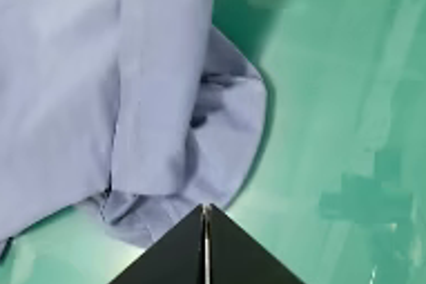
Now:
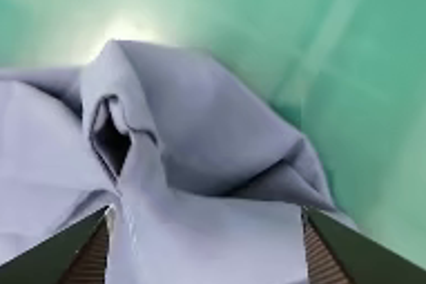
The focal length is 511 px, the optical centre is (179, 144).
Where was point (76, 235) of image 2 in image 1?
on the gripper
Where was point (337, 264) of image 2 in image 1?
on the gripper
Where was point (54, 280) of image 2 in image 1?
on the gripper
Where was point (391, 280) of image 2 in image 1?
on the gripper
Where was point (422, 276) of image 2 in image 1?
on the gripper
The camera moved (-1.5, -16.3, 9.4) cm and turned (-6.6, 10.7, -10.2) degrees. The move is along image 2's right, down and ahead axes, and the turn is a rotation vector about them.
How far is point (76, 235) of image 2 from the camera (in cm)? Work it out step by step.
Same point in image 1: it moves with the camera, so can't triangulate
Estimated depth ~ 14.0 cm
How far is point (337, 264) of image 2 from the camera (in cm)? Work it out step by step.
Same point in image 1: it moves with the camera, so can't triangulate
Estimated depth ~ 14.7 cm
